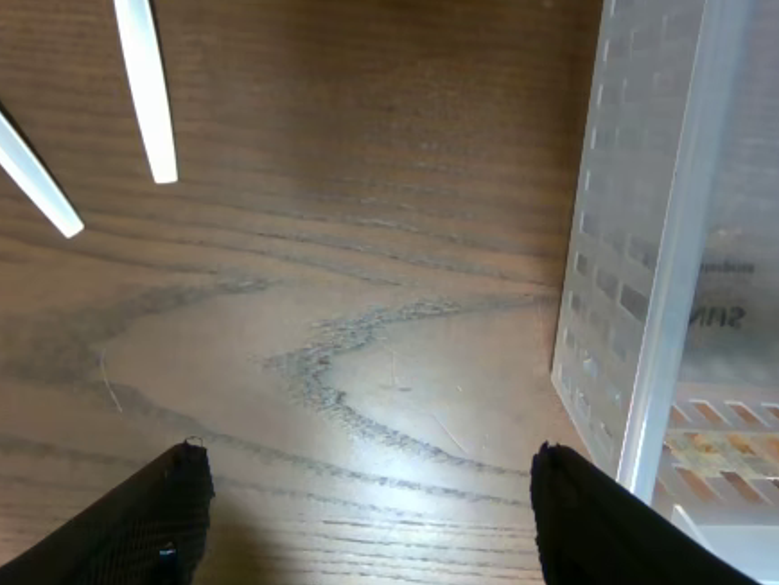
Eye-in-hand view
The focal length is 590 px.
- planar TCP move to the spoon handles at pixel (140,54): 73 mm left, 52 mm up
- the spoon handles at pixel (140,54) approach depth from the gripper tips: 130 mm
